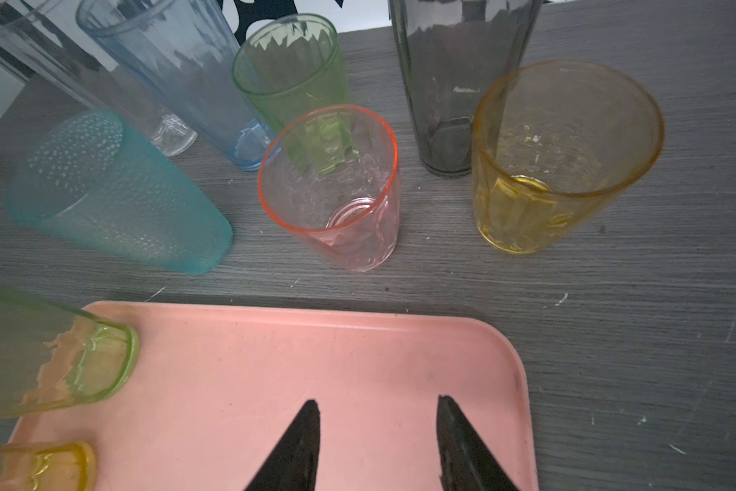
To approach the tall blue tumbler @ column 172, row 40, should a gripper at the image's centre head left or right in the picture?
left
Measuring the tall blue tumbler's sideways offset from the gripper along the camera's left-to-right axis, is it negative or positive?
negative
